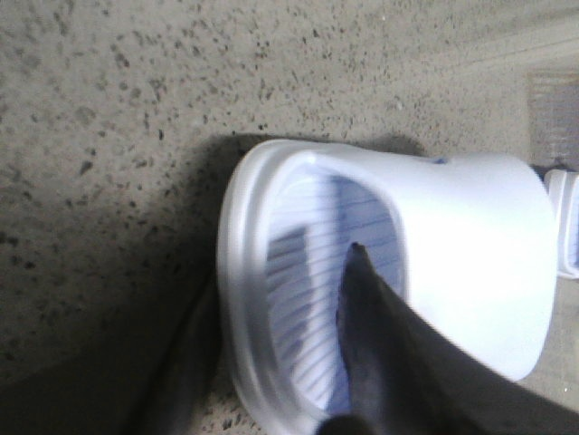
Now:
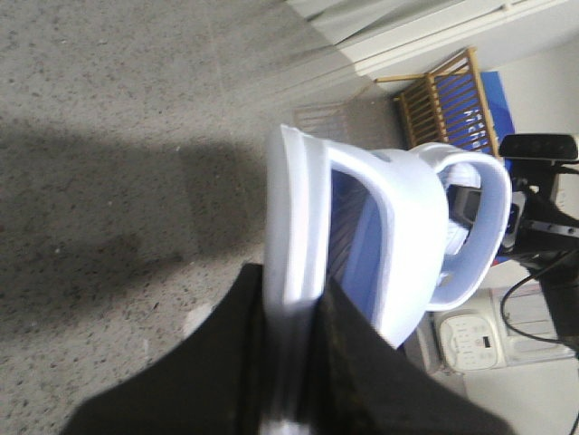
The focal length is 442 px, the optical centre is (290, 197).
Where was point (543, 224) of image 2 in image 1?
out of view
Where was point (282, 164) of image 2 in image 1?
moved
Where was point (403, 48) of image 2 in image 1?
out of view
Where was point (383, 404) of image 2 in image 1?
on the gripper
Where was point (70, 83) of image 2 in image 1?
[469, 30]
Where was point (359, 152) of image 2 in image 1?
moved
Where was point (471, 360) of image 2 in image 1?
out of view
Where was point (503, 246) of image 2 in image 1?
out of view
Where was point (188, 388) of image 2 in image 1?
on the gripper
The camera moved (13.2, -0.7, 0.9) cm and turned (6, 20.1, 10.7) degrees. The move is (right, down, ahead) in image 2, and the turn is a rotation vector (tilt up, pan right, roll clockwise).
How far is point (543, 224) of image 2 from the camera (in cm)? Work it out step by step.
Match in image 1: out of view, so can't triangulate
Depth ~ 36.8 cm
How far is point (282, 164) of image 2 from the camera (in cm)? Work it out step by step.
Match in image 1: it moved, so can't triangulate
Depth ~ 11.7 cm
